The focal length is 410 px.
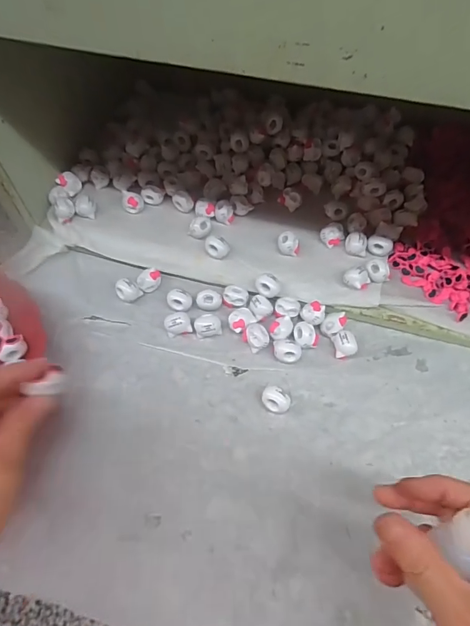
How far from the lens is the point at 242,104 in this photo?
1.749 feet

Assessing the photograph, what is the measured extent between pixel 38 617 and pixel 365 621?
23.1 centimetres

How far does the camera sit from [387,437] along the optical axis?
35.6 cm

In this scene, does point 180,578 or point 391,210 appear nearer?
point 180,578

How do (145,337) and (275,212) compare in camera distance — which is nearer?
(145,337)

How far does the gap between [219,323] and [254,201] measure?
0.534 ft

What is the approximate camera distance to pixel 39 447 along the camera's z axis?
342 mm

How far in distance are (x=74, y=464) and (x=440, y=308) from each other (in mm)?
363

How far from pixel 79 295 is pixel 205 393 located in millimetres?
177

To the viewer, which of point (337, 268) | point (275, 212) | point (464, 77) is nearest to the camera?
point (464, 77)

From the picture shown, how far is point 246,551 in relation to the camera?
0.313 m

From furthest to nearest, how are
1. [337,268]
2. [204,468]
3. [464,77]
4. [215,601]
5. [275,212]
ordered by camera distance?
[275,212]
[337,268]
[204,468]
[215,601]
[464,77]

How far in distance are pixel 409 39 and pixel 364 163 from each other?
27.3 centimetres

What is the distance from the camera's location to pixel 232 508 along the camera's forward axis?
0.330 meters

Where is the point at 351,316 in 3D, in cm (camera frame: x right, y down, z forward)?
(11.8, 0.3, 41.7)

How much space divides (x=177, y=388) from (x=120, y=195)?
242 mm

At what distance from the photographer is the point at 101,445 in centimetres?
34.9

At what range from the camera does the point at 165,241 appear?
1.493 ft

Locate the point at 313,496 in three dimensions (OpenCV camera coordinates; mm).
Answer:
(63, 148, 332)

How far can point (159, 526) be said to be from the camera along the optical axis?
0.322 metres

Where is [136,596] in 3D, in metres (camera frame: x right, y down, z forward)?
(-0.071, 0.205, 0.299)

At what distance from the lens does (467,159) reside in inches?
19.53
